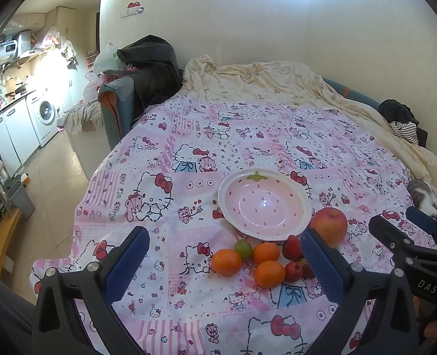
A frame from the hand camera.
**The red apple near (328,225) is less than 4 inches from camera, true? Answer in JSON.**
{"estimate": false}

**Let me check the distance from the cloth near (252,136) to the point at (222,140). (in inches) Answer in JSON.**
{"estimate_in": 4.3}

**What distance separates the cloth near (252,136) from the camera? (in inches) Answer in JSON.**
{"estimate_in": 22.6}

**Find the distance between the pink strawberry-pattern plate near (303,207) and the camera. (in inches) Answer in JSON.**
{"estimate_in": 13.7}

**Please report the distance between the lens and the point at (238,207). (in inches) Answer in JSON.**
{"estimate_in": 14.2}

